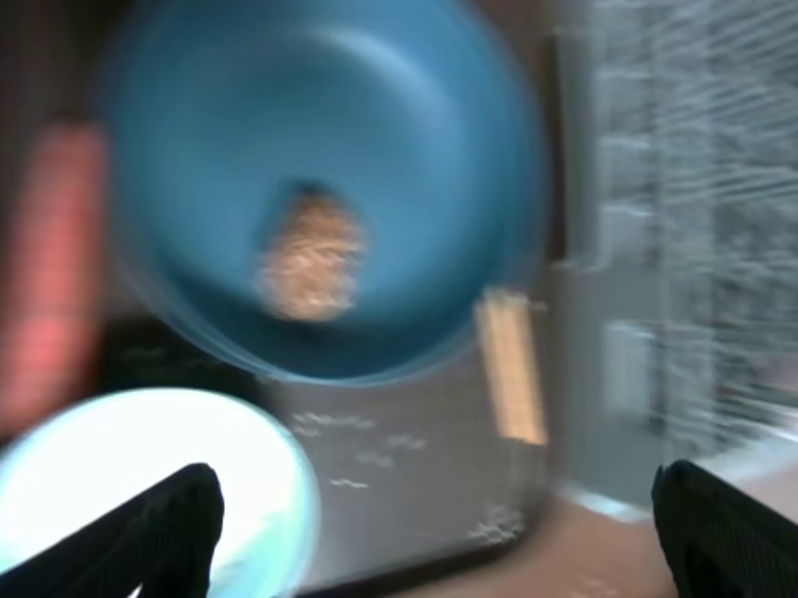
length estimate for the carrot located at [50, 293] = 13 centimeters
